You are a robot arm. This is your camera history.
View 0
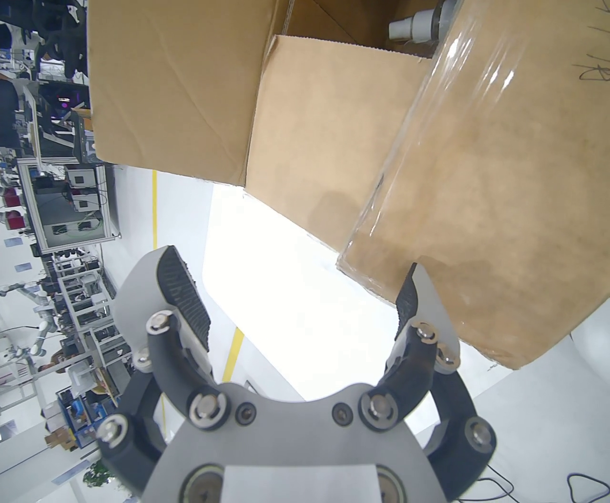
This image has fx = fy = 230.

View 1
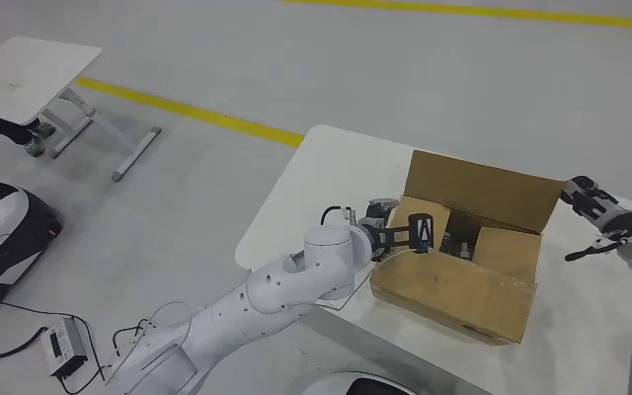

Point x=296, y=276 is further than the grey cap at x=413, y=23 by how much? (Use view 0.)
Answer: Around 229 millimeters.
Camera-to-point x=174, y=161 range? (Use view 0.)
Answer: Around 180 millimeters.
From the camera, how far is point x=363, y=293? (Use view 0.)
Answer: Around 352 millimeters.
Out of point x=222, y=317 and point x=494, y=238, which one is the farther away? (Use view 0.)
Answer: Point x=222, y=317.
